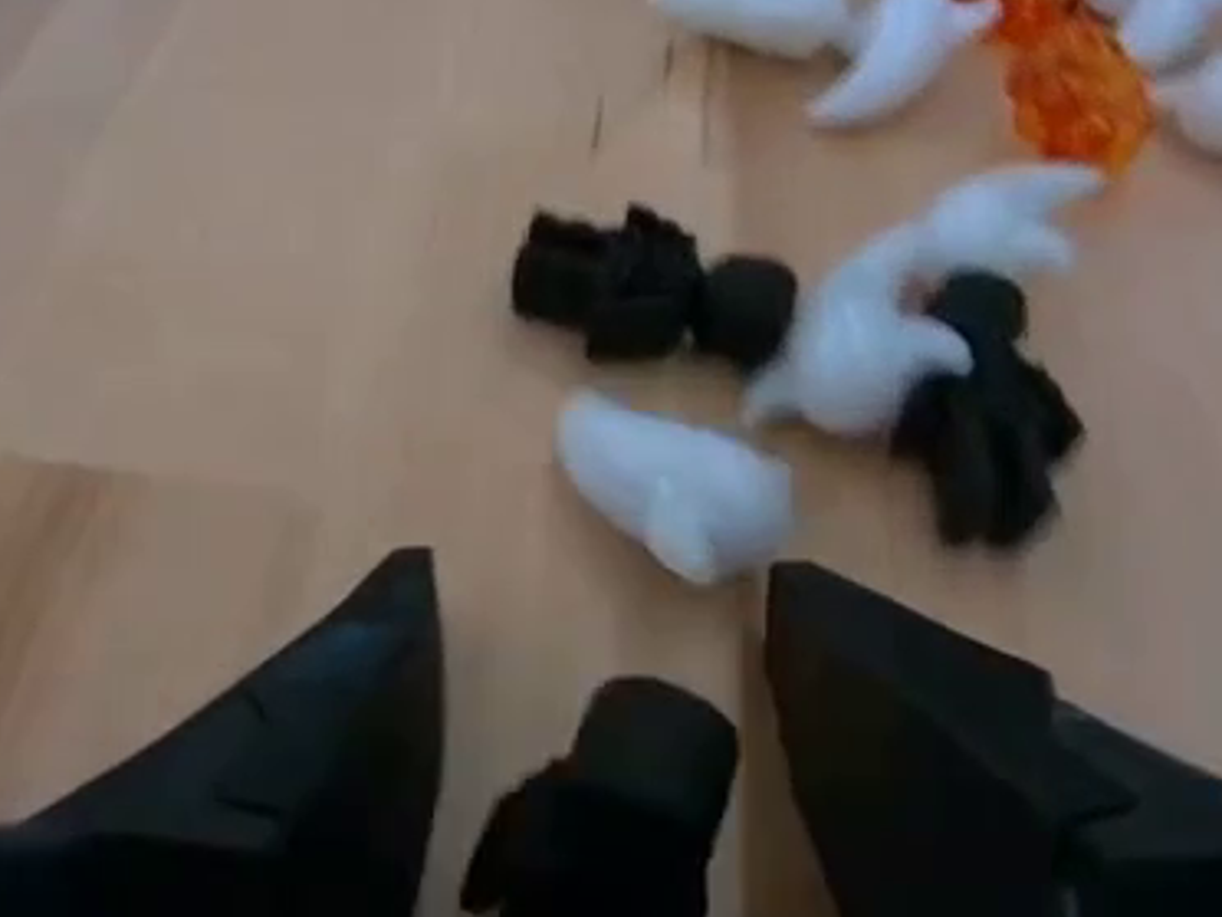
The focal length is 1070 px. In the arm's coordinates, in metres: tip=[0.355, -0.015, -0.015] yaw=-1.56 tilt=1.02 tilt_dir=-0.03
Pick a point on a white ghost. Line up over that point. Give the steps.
White ghost: at (698, 494)
Spot straight below the gripper: (629, 625)
Error right in the image ≈ 0.006 m
Error up in the image ≈ 0.011 m
Image right, in the arm's axes = (cos(yaw), sin(yaw)) = (cos(-1.56), sin(-1.56)) = (0.011, -1.000)
Image up, in the arm's axes = (-sin(yaw), cos(yaw)) = (1.000, 0.011)
Move = error right × image right + error up × image up = 0.006 × (0.011, -1.000) + 0.011 × (1.000, 0.011) = (0.011, -0.006) m
Goal = tip + move = (0.355, -0.015) + (0.011, -0.006) = (0.366, -0.021) m
Distance to move = √(0.011² + (-0.006)²) = 0.013 m
Already lined up (within 0.02 m)? 0.013 < 0.02, so yes
